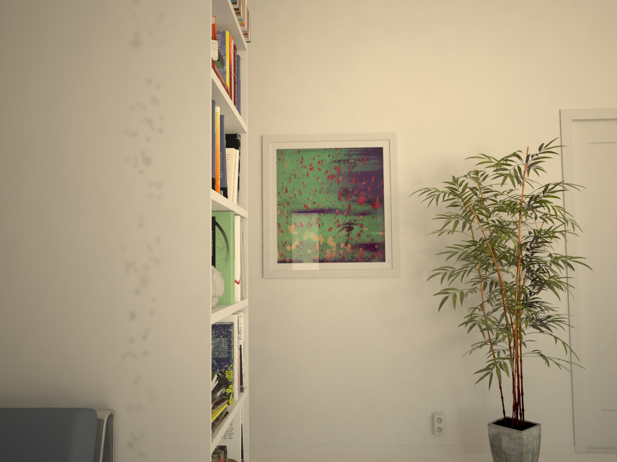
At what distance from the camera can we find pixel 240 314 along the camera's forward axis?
2.11m

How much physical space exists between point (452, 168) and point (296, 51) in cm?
120

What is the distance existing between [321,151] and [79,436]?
7.53ft

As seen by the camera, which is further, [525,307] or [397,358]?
[397,358]

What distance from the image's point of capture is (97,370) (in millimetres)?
1490

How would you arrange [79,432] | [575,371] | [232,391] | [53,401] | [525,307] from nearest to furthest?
[79,432] → [53,401] → [232,391] → [525,307] → [575,371]

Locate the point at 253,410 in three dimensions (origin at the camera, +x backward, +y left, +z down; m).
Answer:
(-3.19, 0.33, 1.10)

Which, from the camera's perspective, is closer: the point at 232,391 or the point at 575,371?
the point at 232,391

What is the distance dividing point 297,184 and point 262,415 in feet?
4.60

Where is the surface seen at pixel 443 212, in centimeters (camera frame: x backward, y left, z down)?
(-323, -82, -9)

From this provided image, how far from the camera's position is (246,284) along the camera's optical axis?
86.1 inches

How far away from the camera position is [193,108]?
1531mm

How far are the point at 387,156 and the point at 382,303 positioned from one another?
89cm

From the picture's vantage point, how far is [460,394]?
10.3 feet

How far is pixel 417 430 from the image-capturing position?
3.14m

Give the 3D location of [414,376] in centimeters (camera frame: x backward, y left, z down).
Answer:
(-317, -63, 89)

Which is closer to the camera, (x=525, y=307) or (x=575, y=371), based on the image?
(x=525, y=307)

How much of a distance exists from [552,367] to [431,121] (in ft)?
5.34

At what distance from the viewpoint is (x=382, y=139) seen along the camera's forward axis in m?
3.25

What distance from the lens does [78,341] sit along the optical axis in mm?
1497

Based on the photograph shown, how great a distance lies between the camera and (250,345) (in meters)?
3.21

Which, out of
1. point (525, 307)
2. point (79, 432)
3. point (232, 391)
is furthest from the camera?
point (525, 307)

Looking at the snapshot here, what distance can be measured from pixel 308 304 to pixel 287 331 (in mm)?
211
